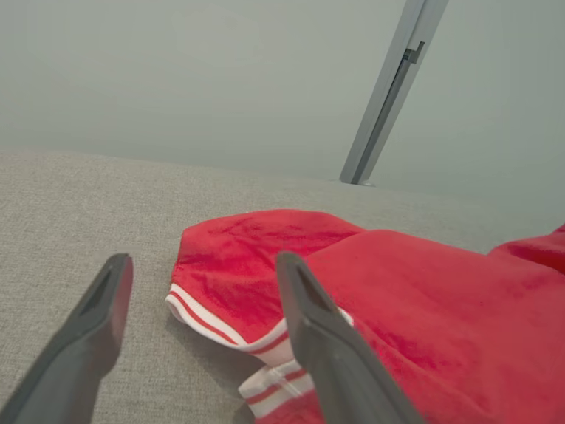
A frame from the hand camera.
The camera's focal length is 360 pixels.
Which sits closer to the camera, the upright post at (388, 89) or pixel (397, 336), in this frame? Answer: pixel (397, 336)
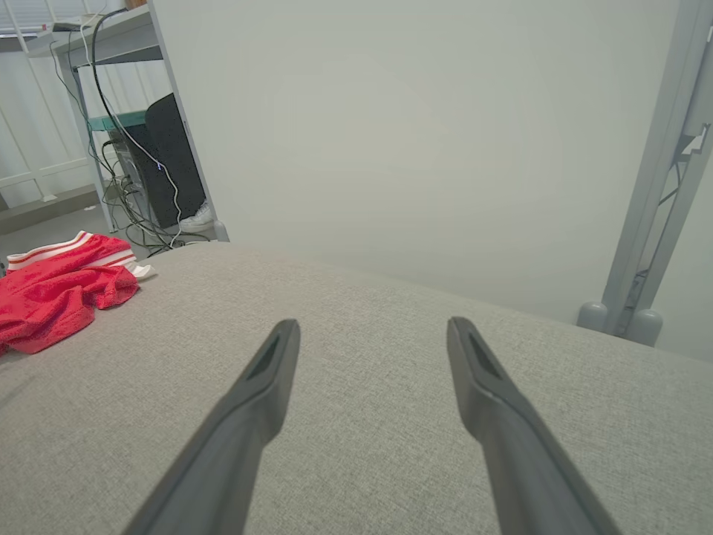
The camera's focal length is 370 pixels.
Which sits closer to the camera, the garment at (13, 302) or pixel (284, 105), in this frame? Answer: garment at (13, 302)
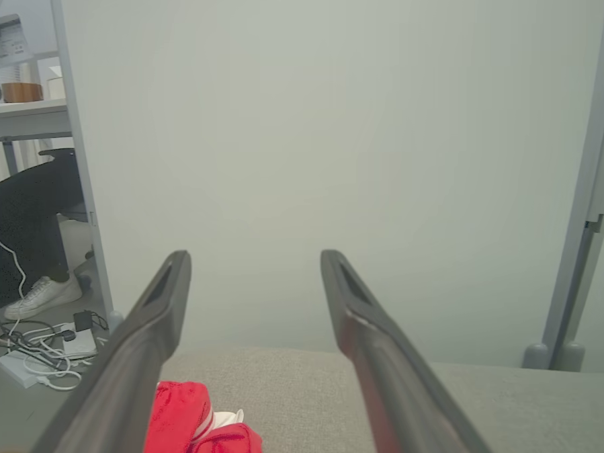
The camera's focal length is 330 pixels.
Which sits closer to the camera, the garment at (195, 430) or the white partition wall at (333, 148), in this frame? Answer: garment
